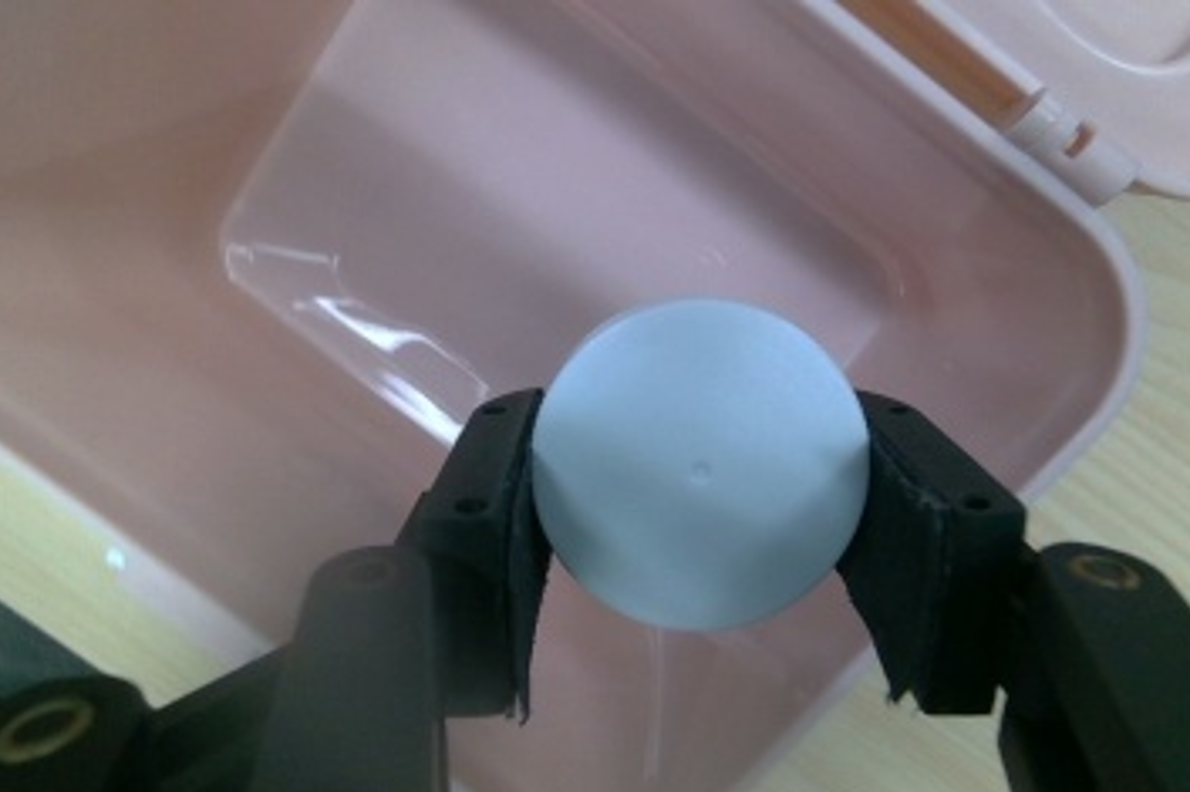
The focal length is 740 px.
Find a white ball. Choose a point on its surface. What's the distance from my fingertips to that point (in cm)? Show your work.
Where the fingertips would meet: at (680, 446), depth ~ 11.2 cm
White ball: at (699, 429), depth ~ 8.7 cm
Ahead = object depth - fingertip depth = 8.7 - 11.2 = -2.5 cm
Right of the fingertips ~ 0.0 cm
Down from the fingertips ~ -0.3 cm
Total distance = sqrt(ahead**2 + right**2 + down**2) = sqrt((-2.5)**2 + 0.0**2 + (-0.3)**2) = 2.5 cm
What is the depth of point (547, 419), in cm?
8.8
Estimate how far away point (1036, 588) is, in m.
0.068
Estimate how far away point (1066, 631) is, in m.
0.061
